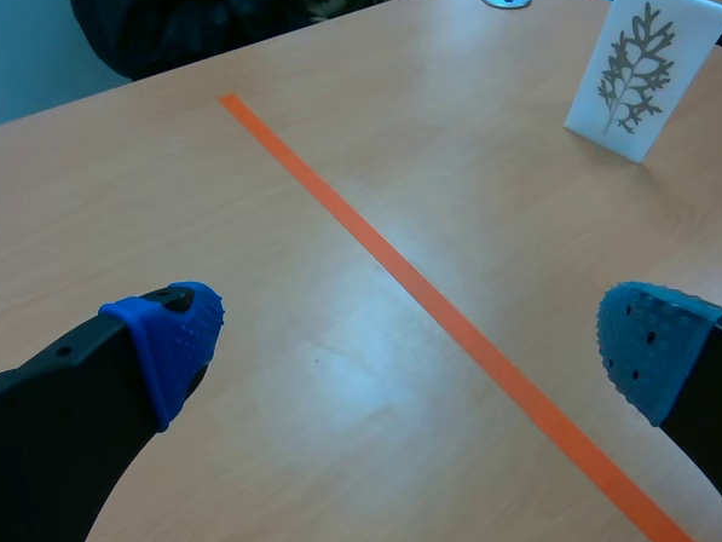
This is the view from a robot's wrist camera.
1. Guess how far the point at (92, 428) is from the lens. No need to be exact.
Maybe 8 centimetres.
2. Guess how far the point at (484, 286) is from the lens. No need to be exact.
Maybe 37 centimetres.
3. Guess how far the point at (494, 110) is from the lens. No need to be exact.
Maybe 52 centimetres.
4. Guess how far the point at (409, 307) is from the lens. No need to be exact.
Maybe 36 centimetres.
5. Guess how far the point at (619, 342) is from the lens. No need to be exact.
Maybe 10 centimetres.
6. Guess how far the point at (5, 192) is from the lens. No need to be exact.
Maybe 45 centimetres.
